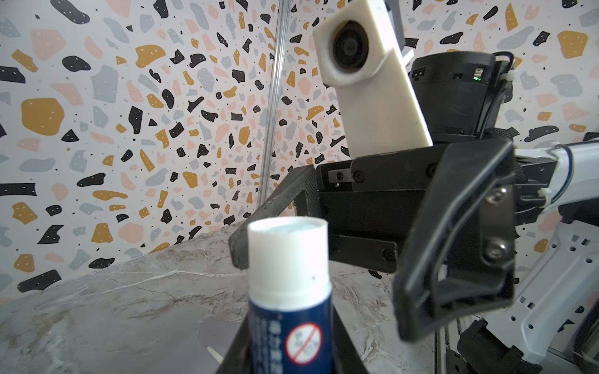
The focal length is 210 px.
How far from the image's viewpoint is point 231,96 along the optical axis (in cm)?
70.3

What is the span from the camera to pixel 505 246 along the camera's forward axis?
0.272 feet

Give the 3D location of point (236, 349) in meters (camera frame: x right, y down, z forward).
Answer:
(-0.017, 0.041, 0.061)

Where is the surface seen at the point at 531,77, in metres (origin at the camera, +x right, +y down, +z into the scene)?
(0.567, -0.271, 0.505)

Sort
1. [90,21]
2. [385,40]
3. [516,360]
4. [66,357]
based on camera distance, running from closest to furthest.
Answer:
[385,40]
[516,360]
[66,357]
[90,21]

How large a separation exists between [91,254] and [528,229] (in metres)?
1.083

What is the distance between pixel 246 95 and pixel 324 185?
709 millimetres

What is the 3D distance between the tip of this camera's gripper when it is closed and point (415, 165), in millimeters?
92

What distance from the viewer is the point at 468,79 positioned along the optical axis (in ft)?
0.482

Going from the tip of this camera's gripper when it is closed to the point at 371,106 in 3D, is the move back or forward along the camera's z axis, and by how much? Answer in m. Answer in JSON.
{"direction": "forward", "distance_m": 0.025}

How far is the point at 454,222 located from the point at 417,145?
0.057m

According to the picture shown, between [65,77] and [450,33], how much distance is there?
2.965 feet

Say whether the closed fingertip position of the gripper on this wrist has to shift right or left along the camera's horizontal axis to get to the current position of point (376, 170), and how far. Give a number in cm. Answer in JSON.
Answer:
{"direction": "right", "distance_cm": 4.8}

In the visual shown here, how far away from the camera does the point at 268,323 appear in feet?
0.184

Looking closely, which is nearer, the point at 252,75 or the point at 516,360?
the point at 516,360

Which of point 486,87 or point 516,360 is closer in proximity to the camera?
point 486,87

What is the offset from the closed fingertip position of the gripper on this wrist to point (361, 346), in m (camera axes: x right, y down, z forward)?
(0.140, 0.244, 0.349)

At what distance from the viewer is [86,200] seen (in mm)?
475

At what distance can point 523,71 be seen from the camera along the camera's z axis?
20.10 inches

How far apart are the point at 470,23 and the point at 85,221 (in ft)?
3.477

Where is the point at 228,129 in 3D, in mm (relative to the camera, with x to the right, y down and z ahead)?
(-232, -221, 733)

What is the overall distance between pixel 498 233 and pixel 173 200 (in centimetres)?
71.7

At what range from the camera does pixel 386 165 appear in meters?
0.117

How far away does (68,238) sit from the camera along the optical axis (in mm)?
466

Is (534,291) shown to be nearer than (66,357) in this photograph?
Yes

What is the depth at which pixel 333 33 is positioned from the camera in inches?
4.36

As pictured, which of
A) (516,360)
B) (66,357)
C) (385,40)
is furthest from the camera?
(66,357)
